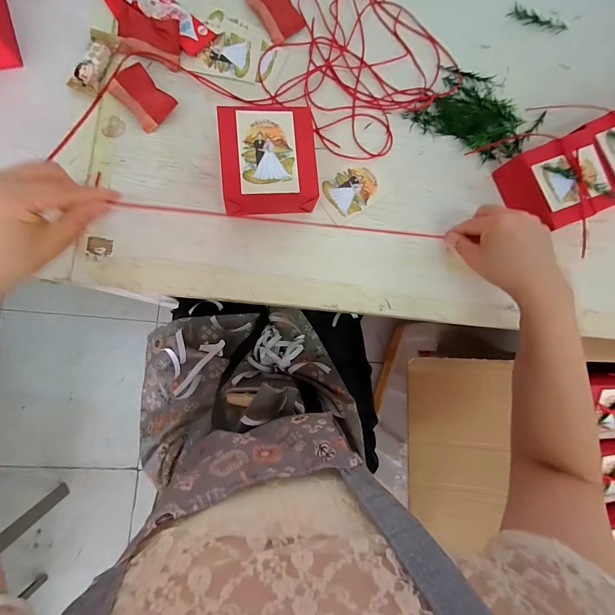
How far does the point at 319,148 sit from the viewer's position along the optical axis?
15.52 inches

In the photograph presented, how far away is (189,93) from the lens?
0.374 meters

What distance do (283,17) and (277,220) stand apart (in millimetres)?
260

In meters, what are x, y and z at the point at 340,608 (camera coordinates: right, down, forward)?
(0.018, 0.163, 0.178)

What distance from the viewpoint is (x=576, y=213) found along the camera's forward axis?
38.5 cm

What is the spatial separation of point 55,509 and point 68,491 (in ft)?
0.220

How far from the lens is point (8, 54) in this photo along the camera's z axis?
336 millimetres

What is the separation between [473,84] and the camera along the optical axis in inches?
17.15

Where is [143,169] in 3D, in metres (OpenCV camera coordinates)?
(-0.188, -0.158, 0.364)

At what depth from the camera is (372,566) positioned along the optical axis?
20.5 centimetres

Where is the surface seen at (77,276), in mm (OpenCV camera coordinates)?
(-246, -34, 341)

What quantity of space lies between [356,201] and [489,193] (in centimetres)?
18.6

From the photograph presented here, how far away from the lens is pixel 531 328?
1.091ft

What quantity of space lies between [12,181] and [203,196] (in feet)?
0.592

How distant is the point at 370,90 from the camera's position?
415 mm

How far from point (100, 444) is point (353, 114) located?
118.5 centimetres

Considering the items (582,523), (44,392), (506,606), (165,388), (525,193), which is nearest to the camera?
(506,606)

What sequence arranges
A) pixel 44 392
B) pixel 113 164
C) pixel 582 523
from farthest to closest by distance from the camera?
1. pixel 44 392
2. pixel 113 164
3. pixel 582 523

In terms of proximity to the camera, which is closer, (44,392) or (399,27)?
(399,27)

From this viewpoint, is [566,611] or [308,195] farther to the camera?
[308,195]

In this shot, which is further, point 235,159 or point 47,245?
point 235,159

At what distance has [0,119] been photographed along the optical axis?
1.135ft

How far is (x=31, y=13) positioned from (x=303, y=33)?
316 mm
